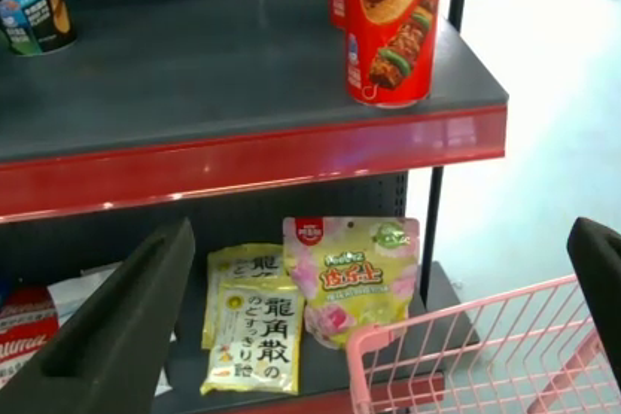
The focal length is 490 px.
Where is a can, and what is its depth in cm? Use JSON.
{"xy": [390, 8], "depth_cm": 31.1}
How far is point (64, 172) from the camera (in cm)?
34.2
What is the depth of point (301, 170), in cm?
36.4
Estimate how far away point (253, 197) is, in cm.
78.3
